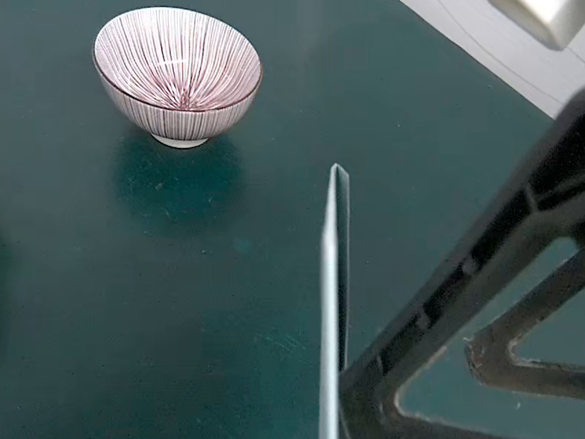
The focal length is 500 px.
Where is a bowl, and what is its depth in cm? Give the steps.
Location: (178, 66)
Endpoints: (108, 23), (242, 116)
Apparent size = sqrt((242 - 108)**2 + (116 - 23)**2) = 163 px
Actual size ~ 11.5 cm
Distance = focal length * actual size / apparent size = 500 * 11.5 / 163 = 35.3 cm
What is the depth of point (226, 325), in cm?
30.0
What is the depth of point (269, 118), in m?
0.421
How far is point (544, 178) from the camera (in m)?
0.081
